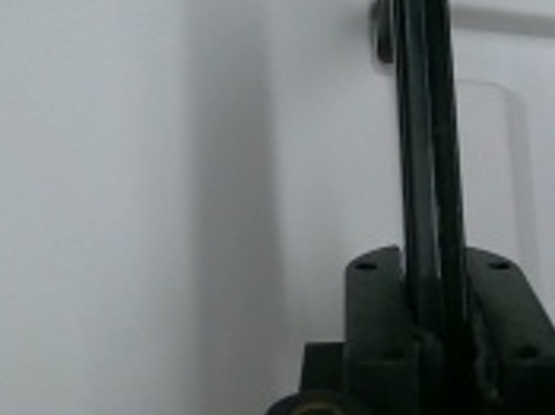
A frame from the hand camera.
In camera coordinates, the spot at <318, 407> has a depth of 7.2 cm.
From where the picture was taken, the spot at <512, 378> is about 7.3 cm away.
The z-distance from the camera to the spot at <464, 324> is 8.7 cm.
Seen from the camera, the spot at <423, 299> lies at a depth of 8.9 cm.
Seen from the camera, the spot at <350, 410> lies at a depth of 7.1 cm.
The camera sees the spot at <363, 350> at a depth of 8.0 cm.
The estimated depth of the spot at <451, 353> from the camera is 8.5 cm.
